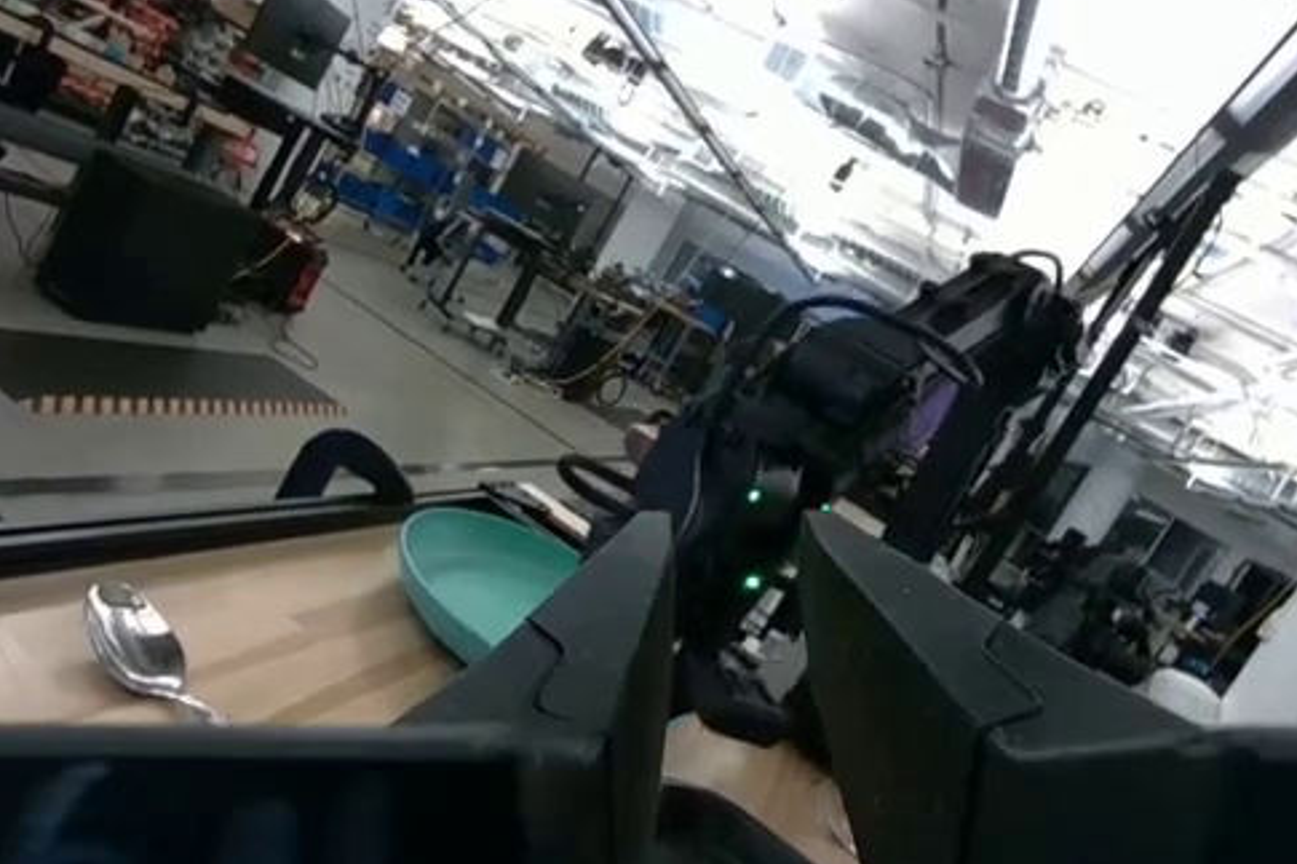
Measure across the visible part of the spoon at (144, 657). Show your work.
Actual size ≈ 7.1 cm
Endpoints: (93, 586), (180, 708)
Size in pixels = √((180 - 93)² + (708 - 586)²) = 150 px
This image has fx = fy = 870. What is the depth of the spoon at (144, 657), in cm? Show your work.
Distance = focal length × actual size / size in pixels = 870 × 7.1 / 150 = 41.2 cm
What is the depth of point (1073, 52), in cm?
369.6
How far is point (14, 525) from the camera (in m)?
0.426
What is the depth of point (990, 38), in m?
4.057
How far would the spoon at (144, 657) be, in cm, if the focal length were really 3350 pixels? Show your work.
Distance = focal length × actual size / size in pixels = 3350 × 7.1 / 150 = 158.6 cm
